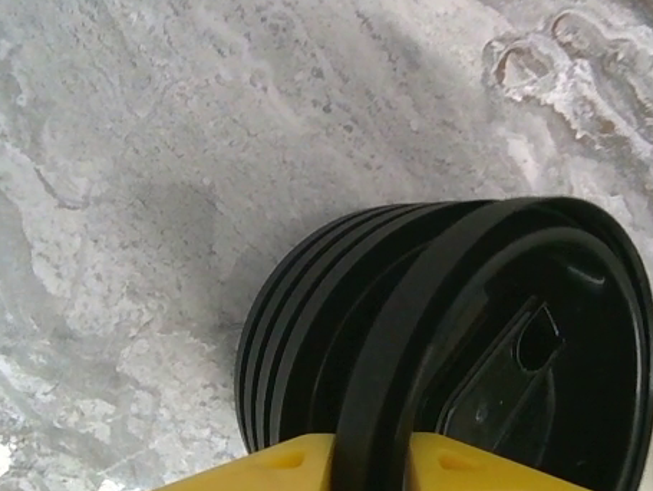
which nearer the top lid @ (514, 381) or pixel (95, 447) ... top lid @ (514, 381)
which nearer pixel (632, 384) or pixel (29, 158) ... pixel (632, 384)
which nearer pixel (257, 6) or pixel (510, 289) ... pixel (510, 289)
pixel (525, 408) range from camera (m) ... 0.126
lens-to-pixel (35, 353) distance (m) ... 0.144
